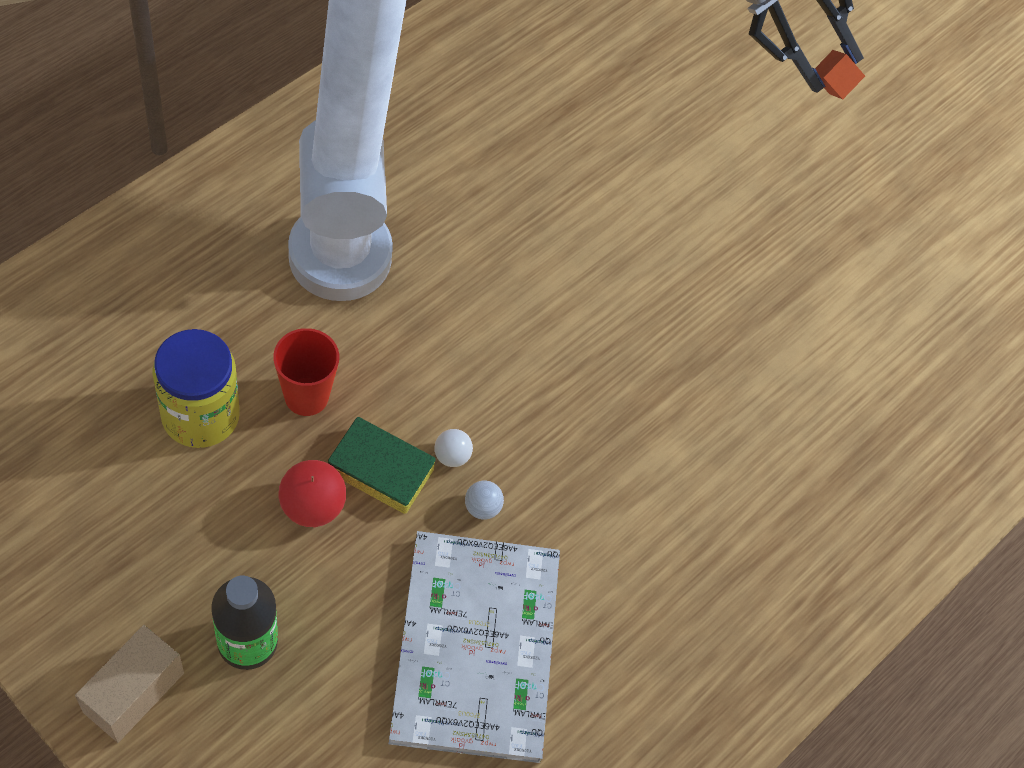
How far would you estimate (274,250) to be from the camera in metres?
1.841

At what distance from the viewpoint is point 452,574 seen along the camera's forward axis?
1.655 metres

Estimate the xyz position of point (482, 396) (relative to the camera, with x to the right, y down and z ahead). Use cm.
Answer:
(-3.4, 1.4, 178.1)

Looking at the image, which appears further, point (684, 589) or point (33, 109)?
point (33, 109)

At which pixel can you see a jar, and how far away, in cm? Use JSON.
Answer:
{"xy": [196, 388], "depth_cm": 160.4}

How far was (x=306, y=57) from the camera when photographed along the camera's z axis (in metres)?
2.797

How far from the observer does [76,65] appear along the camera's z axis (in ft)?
8.958

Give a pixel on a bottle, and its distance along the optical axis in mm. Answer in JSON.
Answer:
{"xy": [245, 622], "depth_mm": 1499}

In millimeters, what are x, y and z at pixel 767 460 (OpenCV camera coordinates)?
(296, 89, 1785)

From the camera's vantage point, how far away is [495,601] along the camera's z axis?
5.402 feet

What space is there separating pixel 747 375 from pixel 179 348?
2.184ft

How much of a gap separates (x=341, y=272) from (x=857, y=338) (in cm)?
62.9

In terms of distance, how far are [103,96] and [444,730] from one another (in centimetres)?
156.1

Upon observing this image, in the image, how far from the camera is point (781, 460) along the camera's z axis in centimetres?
178.7

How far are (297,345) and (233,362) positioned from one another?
89 millimetres

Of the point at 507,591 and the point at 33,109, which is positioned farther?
the point at 33,109

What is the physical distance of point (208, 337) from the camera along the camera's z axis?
1.633 m

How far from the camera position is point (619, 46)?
2.049 m

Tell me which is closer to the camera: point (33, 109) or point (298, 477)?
point (298, 477)
